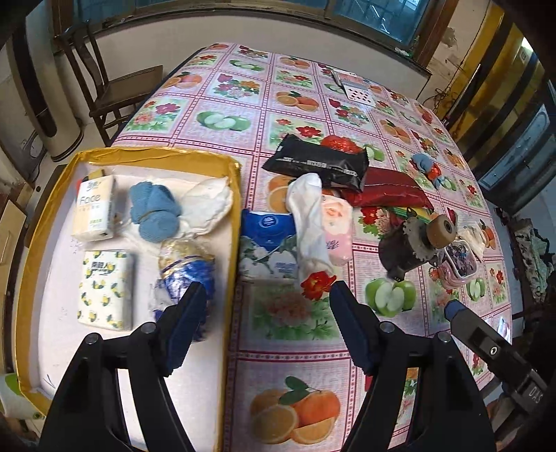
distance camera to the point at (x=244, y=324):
19 cm
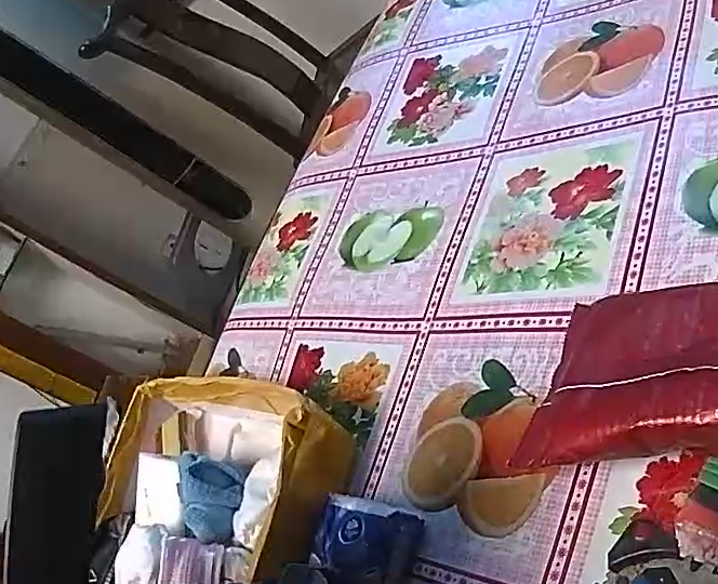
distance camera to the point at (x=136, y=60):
120 cm
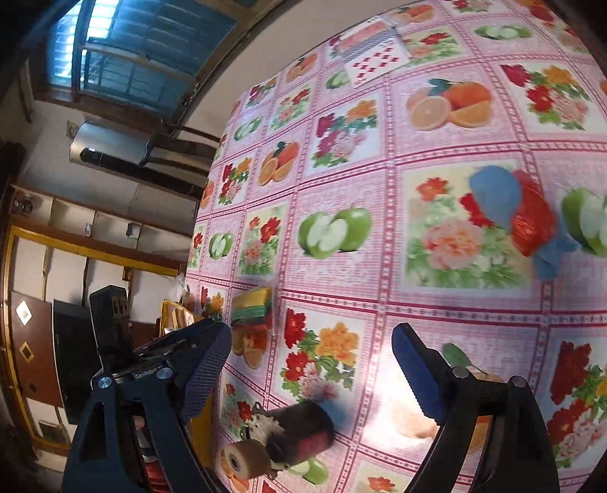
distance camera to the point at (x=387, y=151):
19 cm
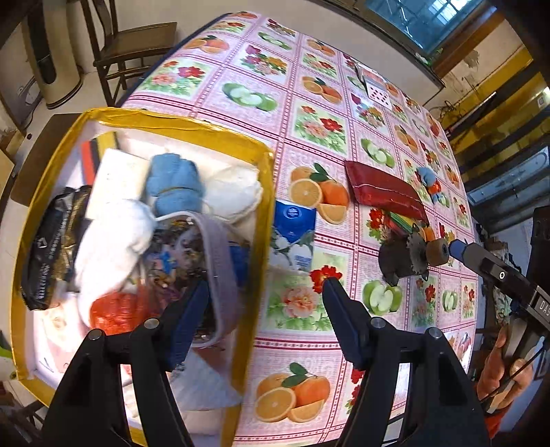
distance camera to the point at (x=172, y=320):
7 cm
